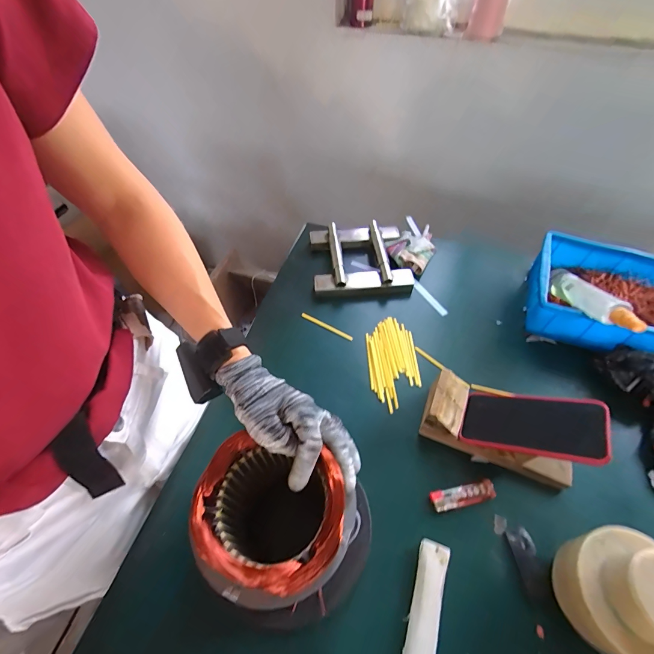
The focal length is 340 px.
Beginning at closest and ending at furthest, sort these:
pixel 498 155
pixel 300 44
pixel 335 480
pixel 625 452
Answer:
pixel 335 480 → pixel 625 452 → pixel 300 44 → pixel 498 155

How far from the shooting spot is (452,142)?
1116mm

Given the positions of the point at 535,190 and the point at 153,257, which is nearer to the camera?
the point at 153,257

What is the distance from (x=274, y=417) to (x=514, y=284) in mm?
617

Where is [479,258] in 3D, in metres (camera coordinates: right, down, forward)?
(0.338, -0.152, 0.743)

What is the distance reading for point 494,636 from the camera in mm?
369

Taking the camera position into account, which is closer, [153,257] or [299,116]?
[153,257]

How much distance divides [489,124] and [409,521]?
3.503 ft

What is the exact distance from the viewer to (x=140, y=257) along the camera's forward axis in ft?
1.113

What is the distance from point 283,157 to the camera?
3.888 feet

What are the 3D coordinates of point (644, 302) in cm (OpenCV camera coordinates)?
(53.5, -4.2, 56.8)

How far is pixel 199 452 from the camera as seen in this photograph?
0.525 meters

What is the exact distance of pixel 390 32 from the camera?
2.567 ft

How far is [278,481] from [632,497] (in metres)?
0.479

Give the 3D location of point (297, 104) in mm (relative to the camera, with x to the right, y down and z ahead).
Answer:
(-96, -715, 1078)

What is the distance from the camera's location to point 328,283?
644 mm

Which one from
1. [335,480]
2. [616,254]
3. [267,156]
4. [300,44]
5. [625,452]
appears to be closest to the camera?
[335,480]

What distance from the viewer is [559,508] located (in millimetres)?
445

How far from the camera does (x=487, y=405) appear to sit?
491mm

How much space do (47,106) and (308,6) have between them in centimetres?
97.9

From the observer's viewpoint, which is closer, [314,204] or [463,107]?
[463,107]

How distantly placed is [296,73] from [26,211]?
1.121m

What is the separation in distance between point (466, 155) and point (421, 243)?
61.9 centimetres
